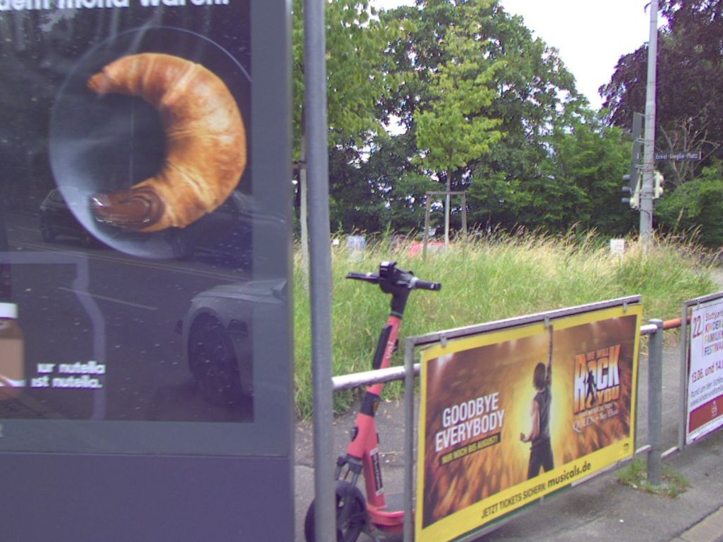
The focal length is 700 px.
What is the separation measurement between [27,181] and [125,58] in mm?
544

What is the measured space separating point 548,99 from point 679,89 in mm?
6942

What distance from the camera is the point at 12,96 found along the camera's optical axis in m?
2.35

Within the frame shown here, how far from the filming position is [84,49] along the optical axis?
2.35 meters

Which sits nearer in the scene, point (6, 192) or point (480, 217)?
point (6, 192)

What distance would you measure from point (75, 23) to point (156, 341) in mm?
2830

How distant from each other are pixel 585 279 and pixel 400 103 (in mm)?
31835

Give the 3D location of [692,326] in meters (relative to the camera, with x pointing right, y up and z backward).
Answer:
(2.07, -0.33, -4.56)

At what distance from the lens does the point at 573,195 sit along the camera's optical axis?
31.4 m

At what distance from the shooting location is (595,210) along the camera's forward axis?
107 feet

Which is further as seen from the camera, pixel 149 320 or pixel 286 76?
pixel 149 320

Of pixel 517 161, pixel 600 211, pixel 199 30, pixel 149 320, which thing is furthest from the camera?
pixel 600 211

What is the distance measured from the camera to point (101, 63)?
7.71 ft

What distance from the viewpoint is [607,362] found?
745 cm

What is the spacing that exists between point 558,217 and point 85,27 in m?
31.4

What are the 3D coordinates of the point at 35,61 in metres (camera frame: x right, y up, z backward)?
(-1.12, 0.69, -2.34)

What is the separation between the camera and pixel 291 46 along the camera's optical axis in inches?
99.9

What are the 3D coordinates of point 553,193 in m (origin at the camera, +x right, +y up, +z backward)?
(8.66, 3.43, -32.40)

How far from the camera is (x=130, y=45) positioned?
233cm

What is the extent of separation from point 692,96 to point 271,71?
44240 mm

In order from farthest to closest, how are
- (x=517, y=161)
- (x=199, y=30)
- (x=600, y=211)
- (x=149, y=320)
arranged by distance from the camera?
(x=600, y=211)
(x=517, y=161)
(x=149, y=320)
(x=199, y=30)

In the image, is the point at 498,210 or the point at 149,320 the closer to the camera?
the point at 149,320

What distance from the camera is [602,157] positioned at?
31.9 metres
